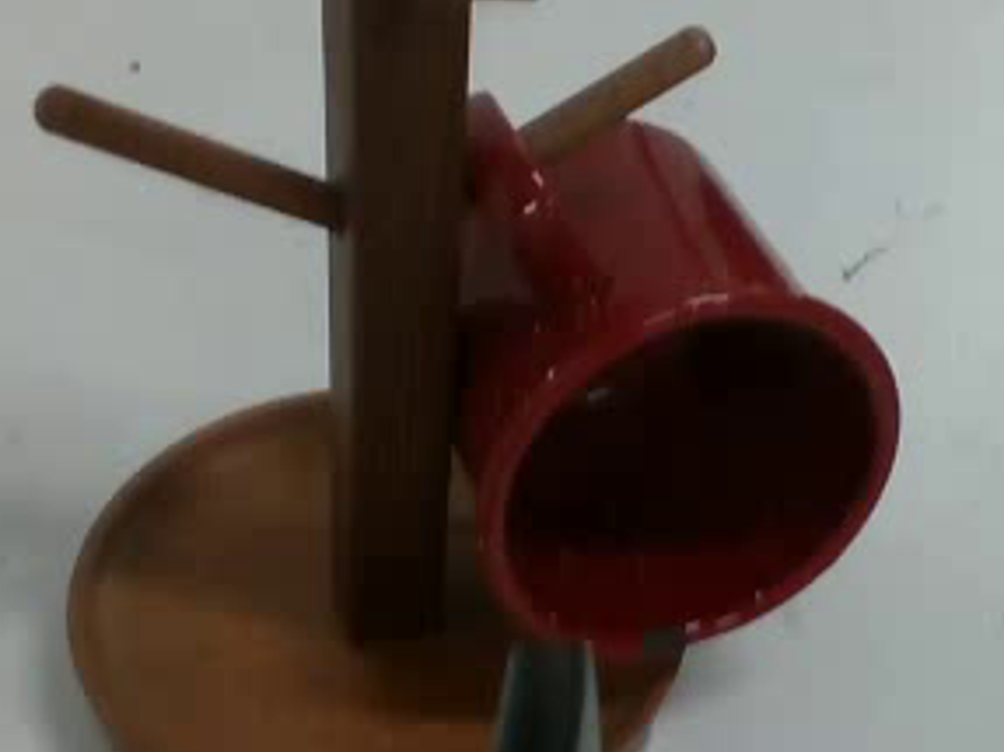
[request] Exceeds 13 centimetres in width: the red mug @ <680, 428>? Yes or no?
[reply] No.
